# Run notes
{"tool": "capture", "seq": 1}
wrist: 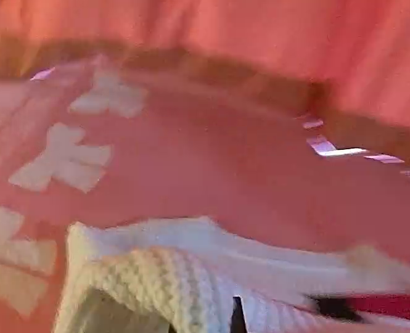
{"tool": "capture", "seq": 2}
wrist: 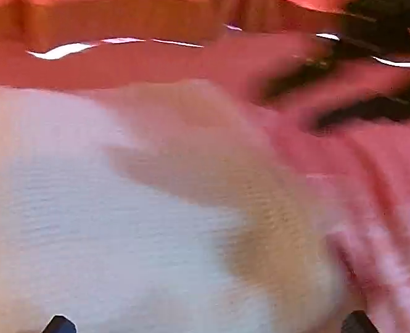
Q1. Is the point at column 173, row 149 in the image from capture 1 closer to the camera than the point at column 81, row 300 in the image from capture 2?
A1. nope

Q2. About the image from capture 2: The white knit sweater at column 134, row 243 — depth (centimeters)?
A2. 18.8 centimeters

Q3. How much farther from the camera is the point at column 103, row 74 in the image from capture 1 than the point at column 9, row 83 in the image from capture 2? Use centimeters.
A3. 8.0 centimeters

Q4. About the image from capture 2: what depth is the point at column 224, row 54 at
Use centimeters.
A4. 59.9 centimeters

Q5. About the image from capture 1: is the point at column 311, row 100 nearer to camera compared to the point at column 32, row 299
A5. nope

